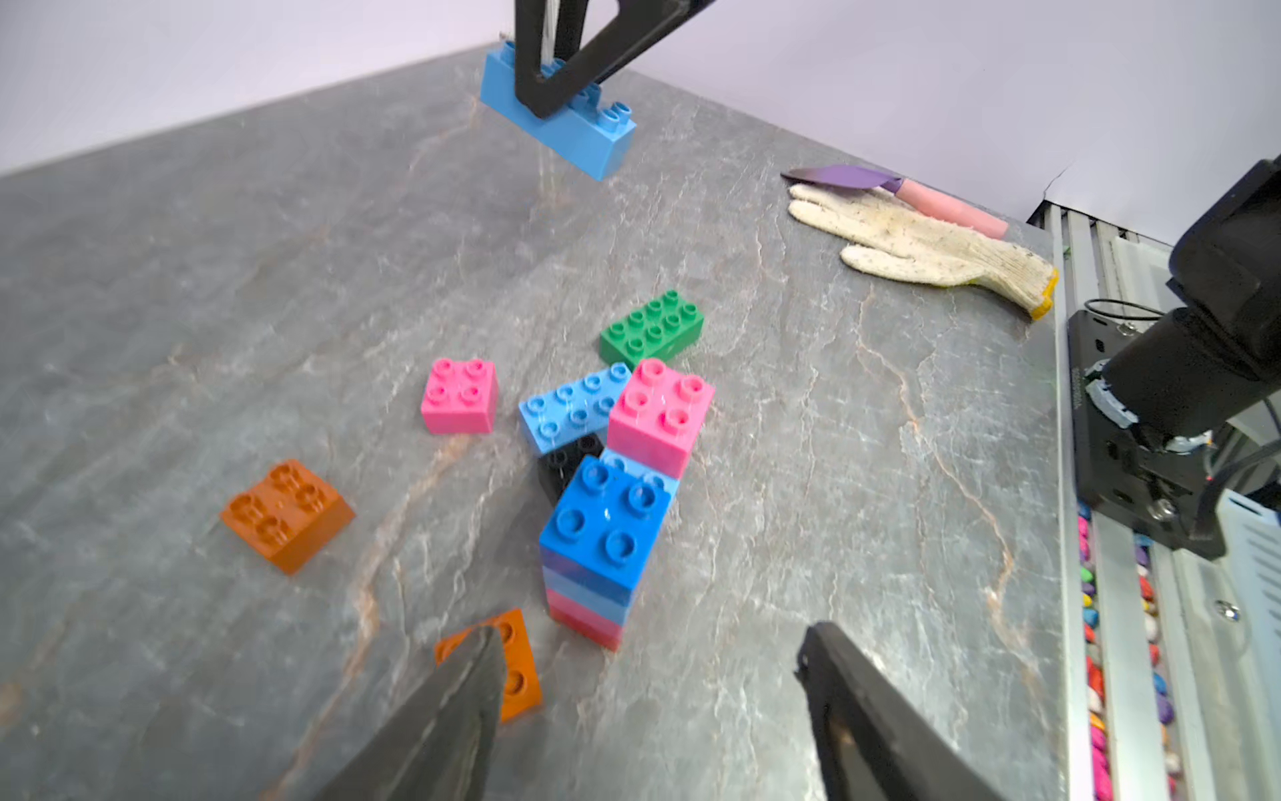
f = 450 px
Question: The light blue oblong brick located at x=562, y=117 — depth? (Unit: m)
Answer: approximately 0.180 metres

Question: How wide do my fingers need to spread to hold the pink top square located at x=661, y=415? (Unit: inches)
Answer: approximately 1.2 inches

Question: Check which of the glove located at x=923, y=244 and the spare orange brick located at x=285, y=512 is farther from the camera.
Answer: the glove

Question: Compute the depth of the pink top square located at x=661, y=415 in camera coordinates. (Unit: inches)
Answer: approximately 6.5 inches

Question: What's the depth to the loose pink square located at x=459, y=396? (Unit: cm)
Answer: approximately 23.1 centimetres

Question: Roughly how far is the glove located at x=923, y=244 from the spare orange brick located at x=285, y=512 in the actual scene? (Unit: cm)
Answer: approximately 49.0 centimetres

